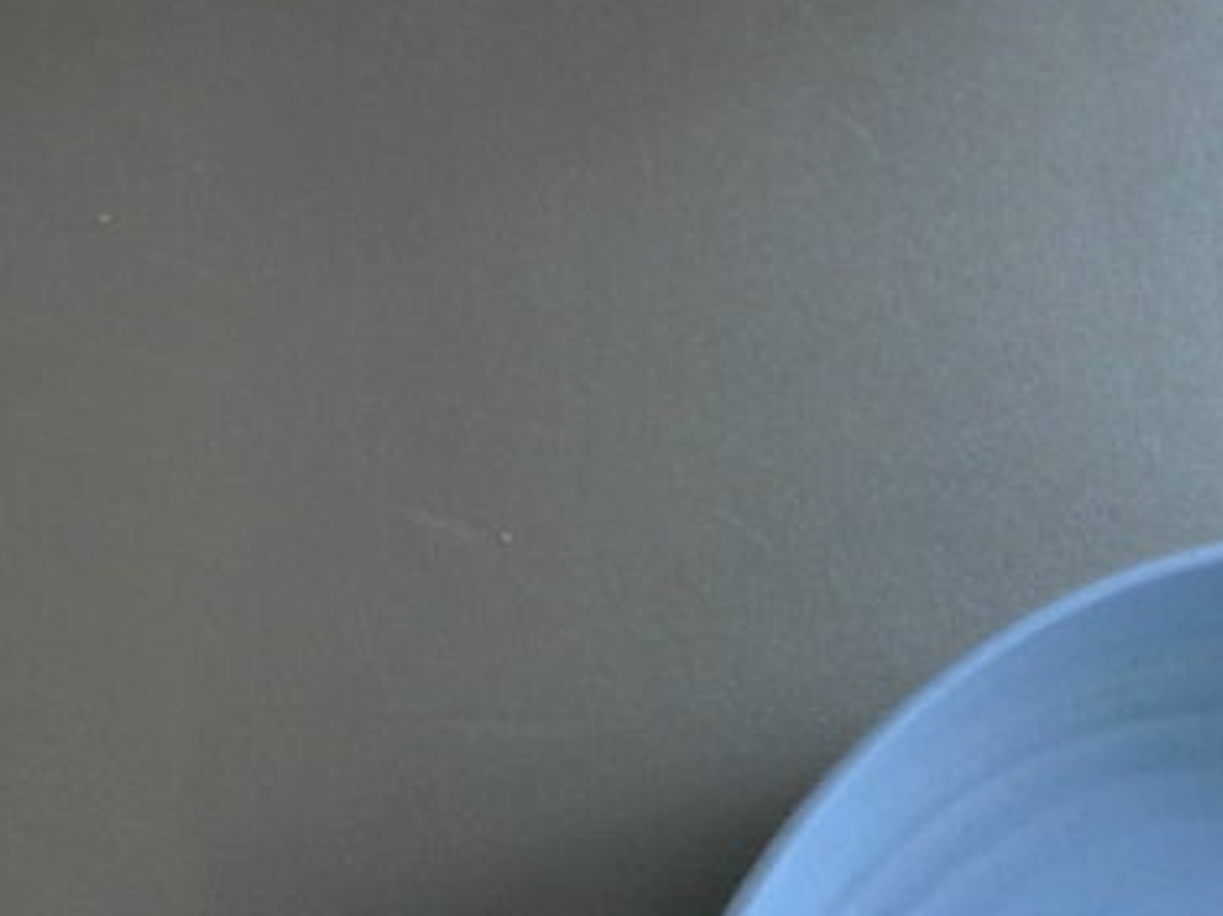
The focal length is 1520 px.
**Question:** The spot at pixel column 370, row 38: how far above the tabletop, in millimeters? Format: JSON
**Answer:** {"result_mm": 0}

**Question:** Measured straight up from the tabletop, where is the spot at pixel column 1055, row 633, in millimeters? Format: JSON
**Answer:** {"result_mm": 29}

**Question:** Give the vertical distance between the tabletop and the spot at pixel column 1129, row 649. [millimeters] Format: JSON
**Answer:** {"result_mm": 23}

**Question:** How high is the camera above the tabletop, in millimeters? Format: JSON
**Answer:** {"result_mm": 198}

